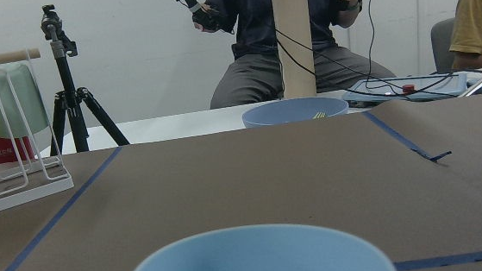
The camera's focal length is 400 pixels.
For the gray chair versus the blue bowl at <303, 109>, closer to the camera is the blue bowl.
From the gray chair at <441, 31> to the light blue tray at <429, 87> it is 939 millimeters.
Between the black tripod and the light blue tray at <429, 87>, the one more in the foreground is the black tripod.
